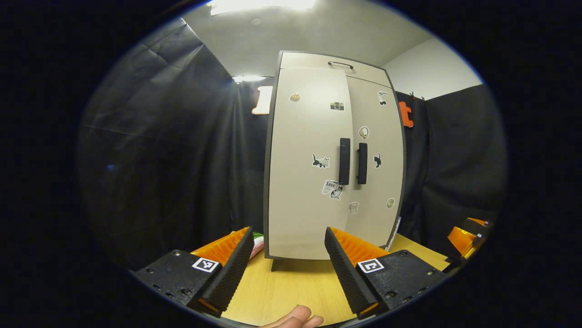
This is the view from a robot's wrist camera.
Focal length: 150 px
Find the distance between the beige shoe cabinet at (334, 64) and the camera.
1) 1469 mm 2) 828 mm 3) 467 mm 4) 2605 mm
3)
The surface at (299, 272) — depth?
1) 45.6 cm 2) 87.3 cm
1)
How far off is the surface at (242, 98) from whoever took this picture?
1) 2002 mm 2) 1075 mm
2)
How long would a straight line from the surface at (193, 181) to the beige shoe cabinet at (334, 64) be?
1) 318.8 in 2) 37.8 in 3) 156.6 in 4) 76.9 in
2)
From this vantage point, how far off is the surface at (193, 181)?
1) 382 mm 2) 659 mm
2)
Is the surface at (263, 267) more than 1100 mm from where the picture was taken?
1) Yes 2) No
2)
